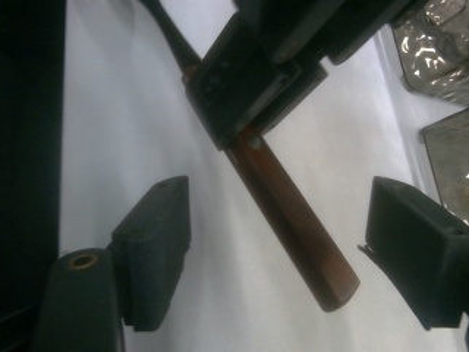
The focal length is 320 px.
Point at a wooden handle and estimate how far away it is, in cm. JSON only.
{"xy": [324, 269], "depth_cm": 10.2}
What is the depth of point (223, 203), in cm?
14.9
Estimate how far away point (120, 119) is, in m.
0.135
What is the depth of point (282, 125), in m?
0.182
